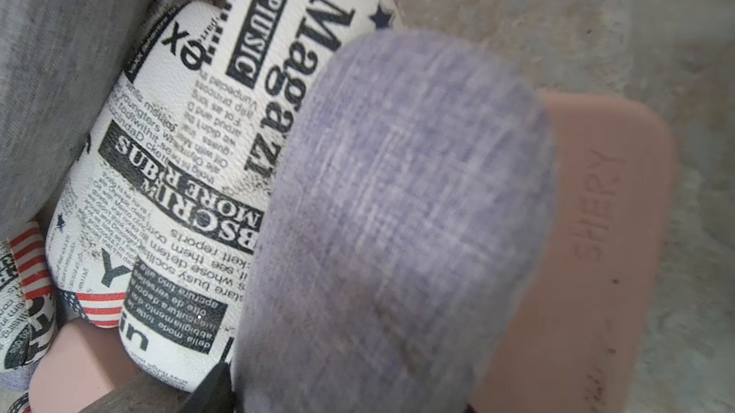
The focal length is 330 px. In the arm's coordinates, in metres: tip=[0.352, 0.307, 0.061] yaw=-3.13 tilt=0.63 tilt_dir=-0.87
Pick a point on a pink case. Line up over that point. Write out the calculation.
Pink case: at (84, 365)
Where the gripper would land: (370, 320)
Gap right in the image: about -0.139 m
Gap up in the image: about -0.032 m
Image right, in the arm's axes = (cos(yaw), sin(yaw)) = (cos(-3.13), sin(-3.13)) = (-1.000, -0.012)
Image up, in the arm's axes = (-sin(yaw), cos(yaw)) = (0.012, -1.000)
Move = gap right * image right + gap up * image up = -0.139 * (-1.000, -0.012) + (-0.032) * (0.012, -1.000) = (0.139, 0.034) m
Target = tip + move = (0.352, 0.307) + (0.139, 0.034) = (0.491, 0.341) m
Distance to move = sqrt(0.139^2 + 0.034^2) = 0.143 m
Lined up before the move (within 0.02 m)? 0.143 >= 0.02, so no
